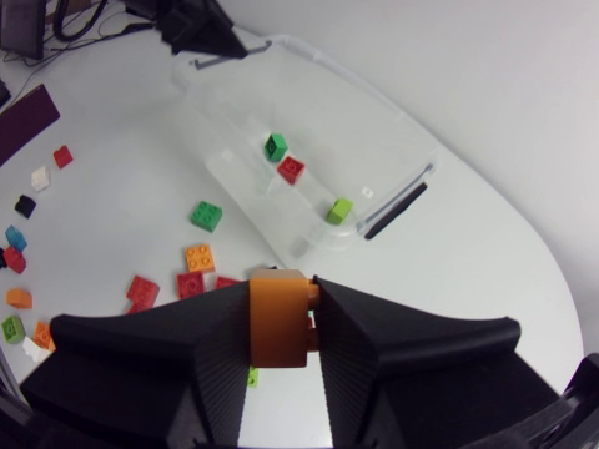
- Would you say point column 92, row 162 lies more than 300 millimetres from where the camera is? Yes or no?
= Yes.
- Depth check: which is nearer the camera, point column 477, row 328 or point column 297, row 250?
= point column 477, row 328
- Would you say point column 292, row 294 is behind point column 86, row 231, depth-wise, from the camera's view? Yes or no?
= No.
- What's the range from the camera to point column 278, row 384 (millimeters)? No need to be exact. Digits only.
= 293
